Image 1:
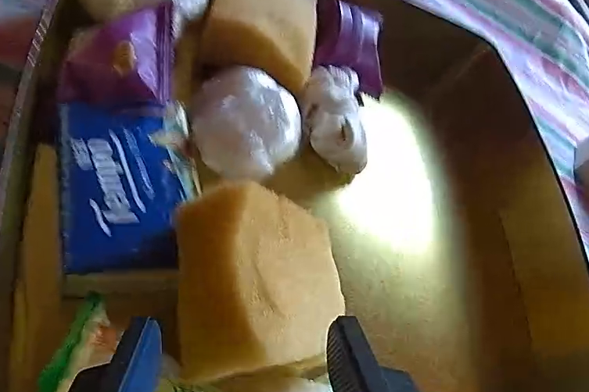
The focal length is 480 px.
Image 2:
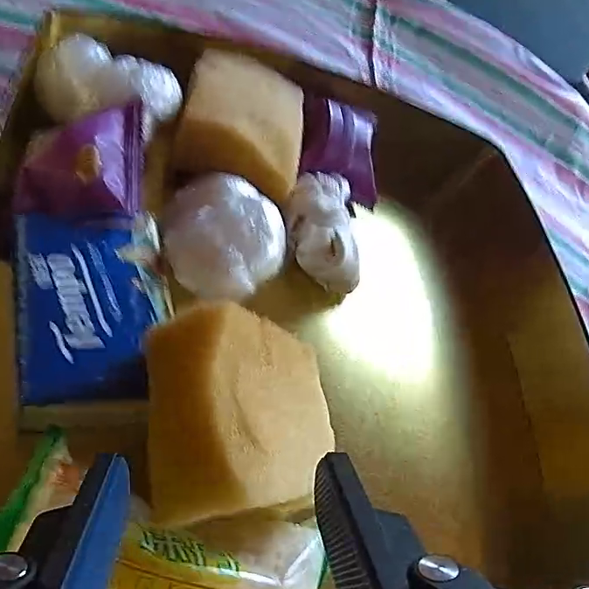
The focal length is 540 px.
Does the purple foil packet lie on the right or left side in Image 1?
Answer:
left
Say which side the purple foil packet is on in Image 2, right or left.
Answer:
left
